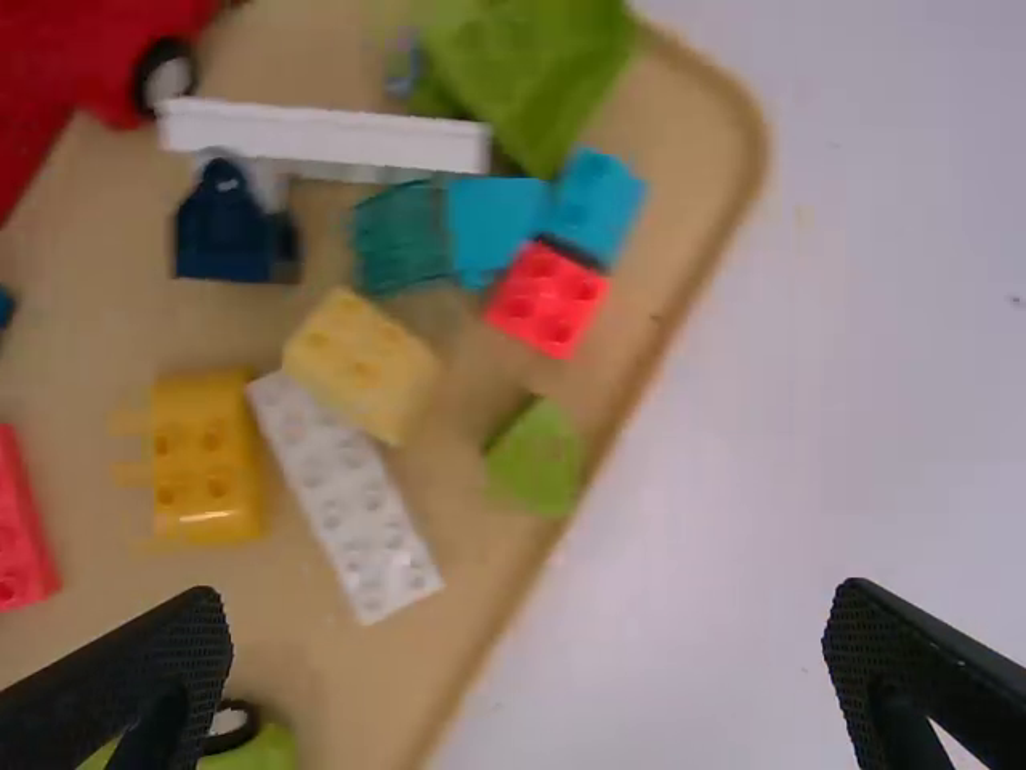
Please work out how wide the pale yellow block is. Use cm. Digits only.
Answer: 5.1
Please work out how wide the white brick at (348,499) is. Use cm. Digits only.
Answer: 3.4
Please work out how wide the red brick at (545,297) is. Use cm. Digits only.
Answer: 3.3
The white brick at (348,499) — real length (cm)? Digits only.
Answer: 9.7
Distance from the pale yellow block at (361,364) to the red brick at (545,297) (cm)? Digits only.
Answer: 6.7
